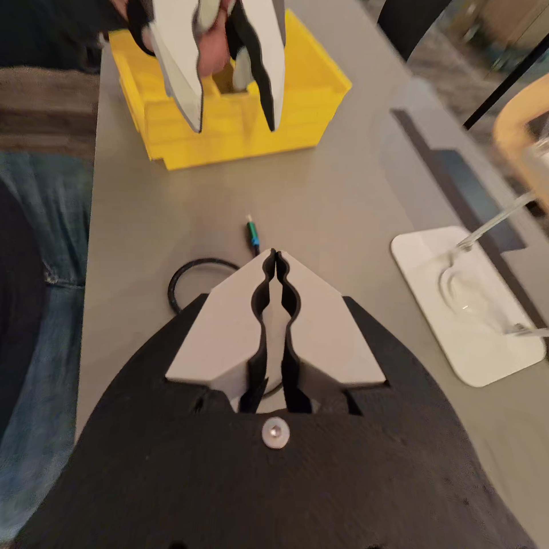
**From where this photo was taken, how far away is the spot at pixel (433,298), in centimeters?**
33.0 cm

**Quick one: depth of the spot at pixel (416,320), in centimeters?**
31.5 cm

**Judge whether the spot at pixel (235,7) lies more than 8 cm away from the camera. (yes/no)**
yes

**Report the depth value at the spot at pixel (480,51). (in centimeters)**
272.7 cm

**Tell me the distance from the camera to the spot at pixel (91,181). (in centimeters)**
33.5 cm

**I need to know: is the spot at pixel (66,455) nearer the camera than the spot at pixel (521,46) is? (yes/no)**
yes

